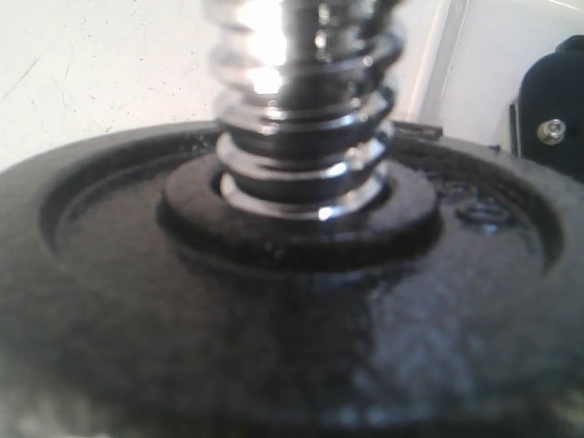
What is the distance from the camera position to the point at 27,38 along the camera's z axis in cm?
25.7

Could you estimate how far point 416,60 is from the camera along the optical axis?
265mm

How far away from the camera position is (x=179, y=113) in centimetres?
25.5

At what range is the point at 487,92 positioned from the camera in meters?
0.266

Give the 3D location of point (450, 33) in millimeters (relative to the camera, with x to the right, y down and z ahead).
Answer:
(94, -97, 265)

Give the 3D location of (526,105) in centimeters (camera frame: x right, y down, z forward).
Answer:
(13.5, -5.4, 26.1)

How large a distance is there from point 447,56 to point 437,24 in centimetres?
1.9

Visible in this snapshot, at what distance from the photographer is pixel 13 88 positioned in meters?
0.254

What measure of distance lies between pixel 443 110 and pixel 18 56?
0.245 meters

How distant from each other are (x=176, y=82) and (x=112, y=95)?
36 millimetres

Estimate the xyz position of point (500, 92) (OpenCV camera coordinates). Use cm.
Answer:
(12.4, -6.2, 26.7)

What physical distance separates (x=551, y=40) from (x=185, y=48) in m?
0.217

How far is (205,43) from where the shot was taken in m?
0.261

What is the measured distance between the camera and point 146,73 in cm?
25.7

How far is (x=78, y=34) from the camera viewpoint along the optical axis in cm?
25.8

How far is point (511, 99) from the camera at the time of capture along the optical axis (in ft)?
0.875

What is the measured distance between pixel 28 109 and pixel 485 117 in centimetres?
26.1

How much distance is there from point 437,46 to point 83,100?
8.06 inches
